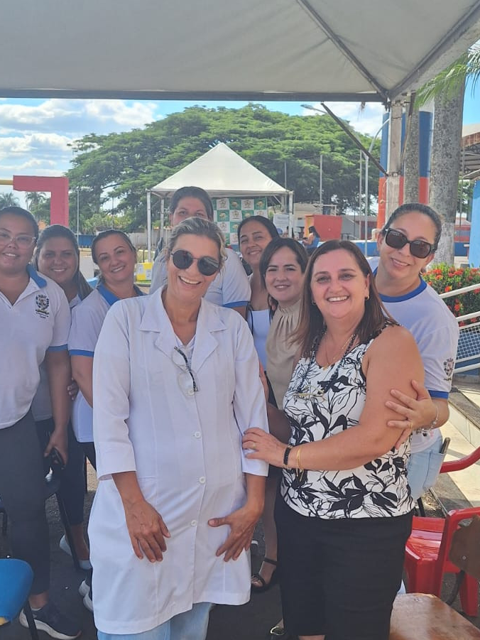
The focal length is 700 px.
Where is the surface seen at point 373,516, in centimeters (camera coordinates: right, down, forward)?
(38, 56, 198)

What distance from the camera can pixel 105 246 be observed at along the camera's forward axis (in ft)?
10.4

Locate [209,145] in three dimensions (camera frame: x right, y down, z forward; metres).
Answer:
(-1.75, -10.11, 40.16)

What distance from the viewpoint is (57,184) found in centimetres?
1003

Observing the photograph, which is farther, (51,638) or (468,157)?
(468,157)

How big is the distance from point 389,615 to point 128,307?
1.15 metres

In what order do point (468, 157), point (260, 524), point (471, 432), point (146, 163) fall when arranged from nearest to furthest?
point (260, 524) < point (471, 432) < point (468, 157) < point (146, 163)

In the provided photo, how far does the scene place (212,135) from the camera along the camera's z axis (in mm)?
40565

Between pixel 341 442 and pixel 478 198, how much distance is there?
2090 centimetres

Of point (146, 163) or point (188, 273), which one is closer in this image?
point (188, 273)

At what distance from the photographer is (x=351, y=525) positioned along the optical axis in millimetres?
1983

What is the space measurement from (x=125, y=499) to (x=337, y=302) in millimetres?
824

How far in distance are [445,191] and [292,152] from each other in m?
30.5

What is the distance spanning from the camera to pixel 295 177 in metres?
41.0

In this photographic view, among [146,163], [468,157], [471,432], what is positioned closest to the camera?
[471,432]

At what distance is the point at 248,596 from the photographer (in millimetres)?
2065

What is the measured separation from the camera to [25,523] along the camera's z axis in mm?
2992

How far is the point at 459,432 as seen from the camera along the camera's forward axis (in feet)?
20.2

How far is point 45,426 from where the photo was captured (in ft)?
11.6

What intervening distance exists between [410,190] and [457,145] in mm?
5586

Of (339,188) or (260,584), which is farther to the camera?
(339,188)

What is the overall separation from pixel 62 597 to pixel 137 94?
394cm

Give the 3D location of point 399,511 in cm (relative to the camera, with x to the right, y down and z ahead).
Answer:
(46, 55, 201)
